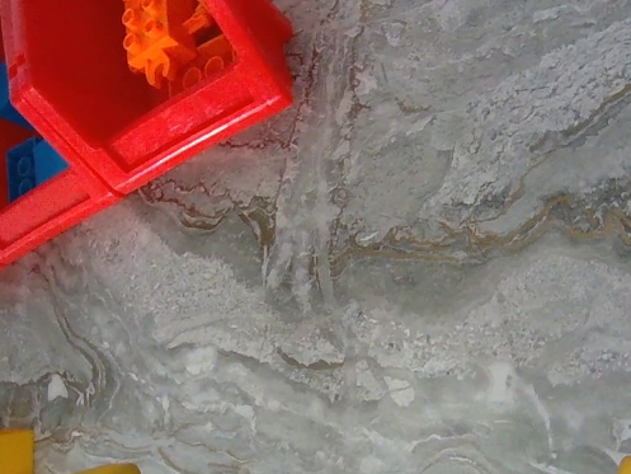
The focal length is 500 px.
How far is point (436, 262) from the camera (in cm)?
22.9
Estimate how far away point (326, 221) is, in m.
0.256
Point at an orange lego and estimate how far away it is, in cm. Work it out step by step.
Location: (160, 46)
Opposite edges: (123, 40), (193, 40)
Size in pixels = 193 − 123 = 70 px
Physical size ≈ 3.7 cm
Depth = focal length × physical size ÷ size in pixels = 500 × 3.7 ÷ 70 = 26.4 cm
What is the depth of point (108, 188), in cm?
27.8
